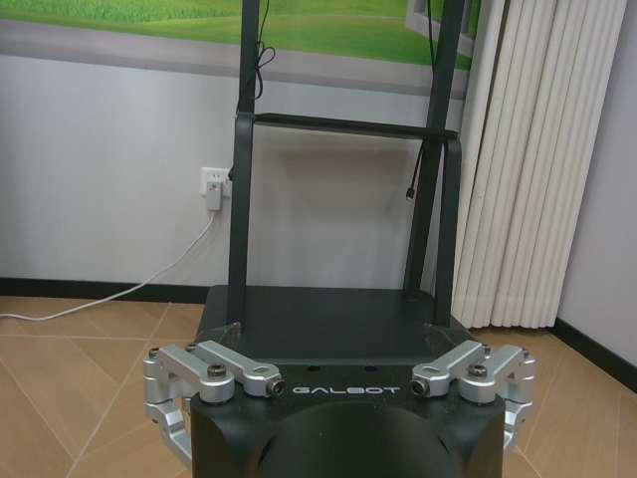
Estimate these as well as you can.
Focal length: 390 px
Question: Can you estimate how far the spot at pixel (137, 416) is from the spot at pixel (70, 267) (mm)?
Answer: Around 654 mm, point to point.

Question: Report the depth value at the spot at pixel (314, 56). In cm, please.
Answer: About 110.9 cm from the camera.

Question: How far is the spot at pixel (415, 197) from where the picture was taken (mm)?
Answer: I'd estimate 1251 mm.

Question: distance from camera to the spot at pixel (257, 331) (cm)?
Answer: Around 94.5 cm.

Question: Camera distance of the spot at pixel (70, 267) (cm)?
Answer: Depth: 119.4 cm.

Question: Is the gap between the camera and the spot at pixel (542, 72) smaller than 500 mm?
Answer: no

